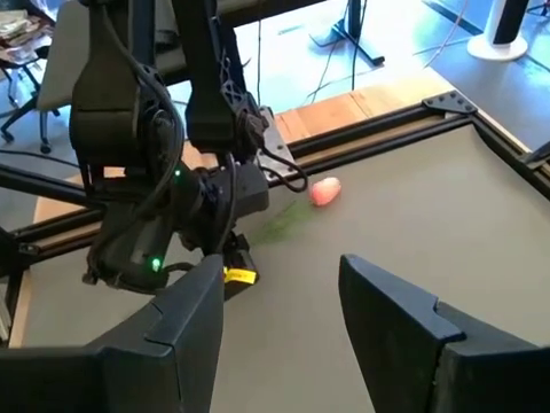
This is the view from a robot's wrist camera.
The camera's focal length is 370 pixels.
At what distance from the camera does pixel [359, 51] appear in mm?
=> 2369
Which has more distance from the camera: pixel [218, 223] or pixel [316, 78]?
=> pixel [316, 78]
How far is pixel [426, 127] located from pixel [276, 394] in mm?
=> 443
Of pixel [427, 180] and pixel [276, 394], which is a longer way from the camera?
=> pixel [427, 180]
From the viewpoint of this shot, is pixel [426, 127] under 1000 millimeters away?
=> yes
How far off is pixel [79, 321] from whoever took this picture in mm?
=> 462
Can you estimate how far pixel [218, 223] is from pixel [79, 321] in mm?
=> 251
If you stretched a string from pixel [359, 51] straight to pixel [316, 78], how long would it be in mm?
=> 378
